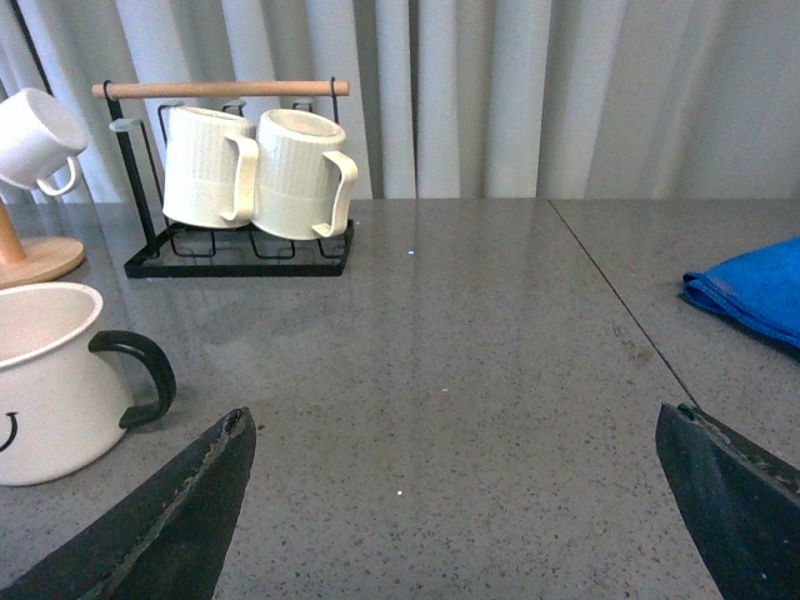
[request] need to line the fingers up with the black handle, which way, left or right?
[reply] Left.
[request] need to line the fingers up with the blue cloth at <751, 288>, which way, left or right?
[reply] Right.
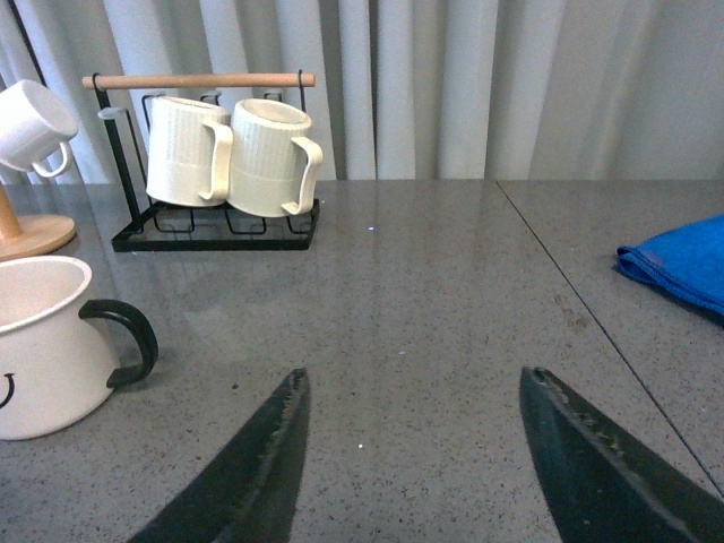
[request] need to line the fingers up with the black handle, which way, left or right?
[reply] Left.
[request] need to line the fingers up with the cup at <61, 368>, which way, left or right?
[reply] Left.
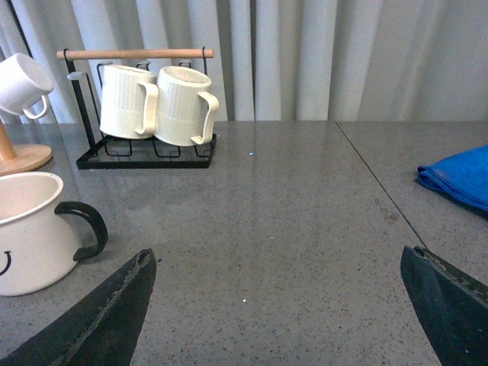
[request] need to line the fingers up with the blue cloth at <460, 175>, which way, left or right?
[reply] Right.
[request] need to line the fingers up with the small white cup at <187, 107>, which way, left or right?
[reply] Left.
